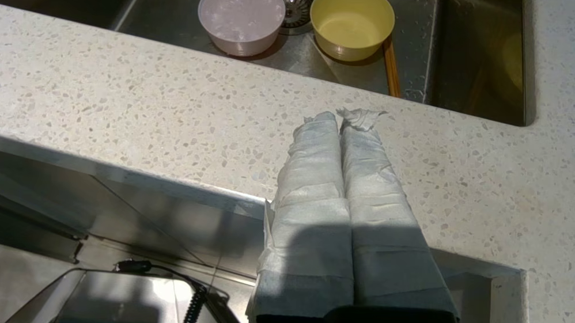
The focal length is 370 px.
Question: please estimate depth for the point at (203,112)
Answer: Its depth is about 23.7 centimetres.

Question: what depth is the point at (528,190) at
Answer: The depth is 22.0 centimetres.

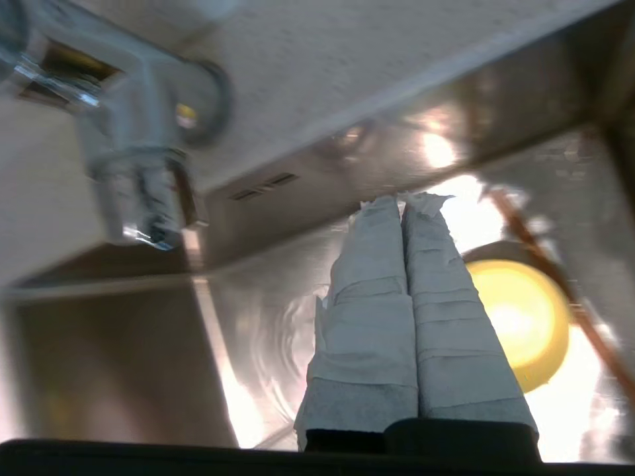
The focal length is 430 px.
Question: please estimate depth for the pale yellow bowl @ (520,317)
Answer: Its depth is about 37.8 centimetres.

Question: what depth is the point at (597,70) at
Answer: The depth is 25.3 centimetres.

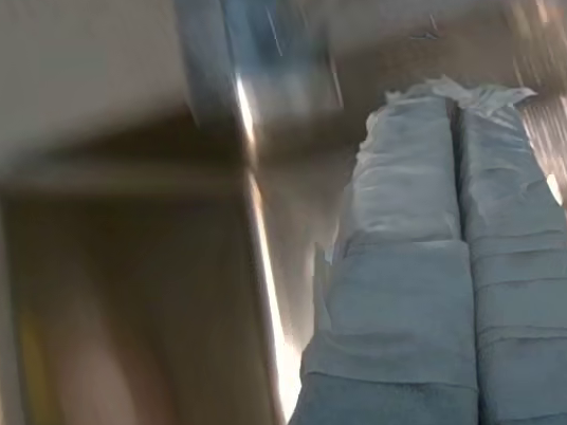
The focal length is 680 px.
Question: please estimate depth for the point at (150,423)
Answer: Its depth is about 48.5 centimetres.

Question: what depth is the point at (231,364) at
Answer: The depth is 53.4 centimetres.

